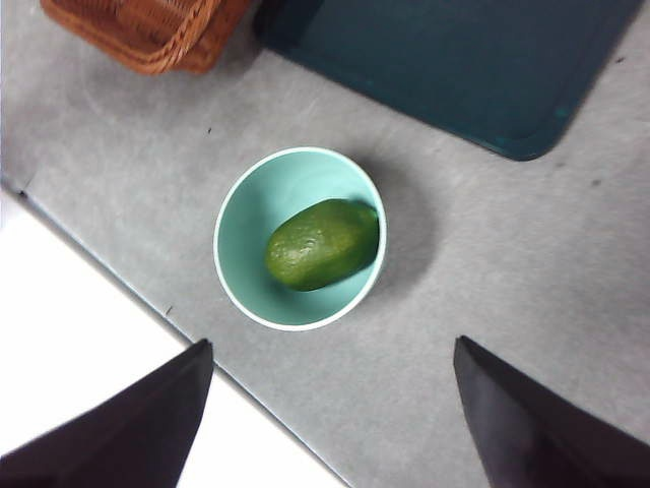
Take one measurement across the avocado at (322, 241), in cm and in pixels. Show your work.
Actual size ≈ 5.3 cm
Endpoints: (306, 209), (341, 279)
Size in pixels = √((341 - 306)² + (279 - 209)²) = 78 px
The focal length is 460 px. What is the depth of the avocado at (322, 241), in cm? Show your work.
Depth = focal length · actual size / size in pixels = 460 · 5.3 / 78 = 31.3 cm
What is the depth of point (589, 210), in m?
0.288
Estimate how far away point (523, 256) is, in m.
0.297
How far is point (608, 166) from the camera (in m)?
0.289
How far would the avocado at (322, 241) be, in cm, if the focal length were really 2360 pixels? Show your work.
Depth = focal length · actual size / size in pixels = 2360 · 5.3 / 78 = 160.4 cm
